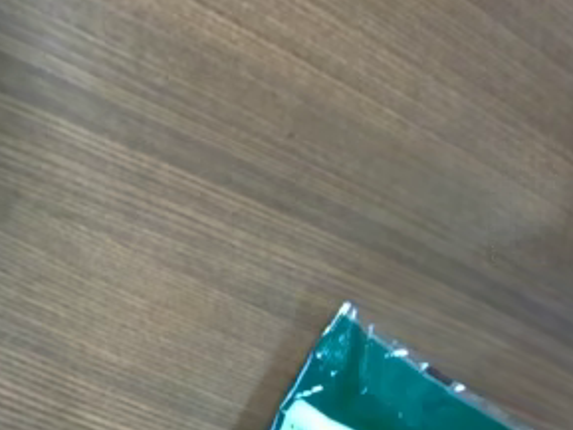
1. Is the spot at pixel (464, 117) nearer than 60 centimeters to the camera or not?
Yes
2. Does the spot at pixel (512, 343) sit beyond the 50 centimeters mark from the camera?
No
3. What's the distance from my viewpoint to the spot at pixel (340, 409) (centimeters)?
Approximately 27.4 centimeters
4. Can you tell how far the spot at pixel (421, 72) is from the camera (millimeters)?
Approximately 320 millimeters
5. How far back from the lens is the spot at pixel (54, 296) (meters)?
Approximately 0.235 meters
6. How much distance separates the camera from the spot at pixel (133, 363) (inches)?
Approximately 9.7 inches
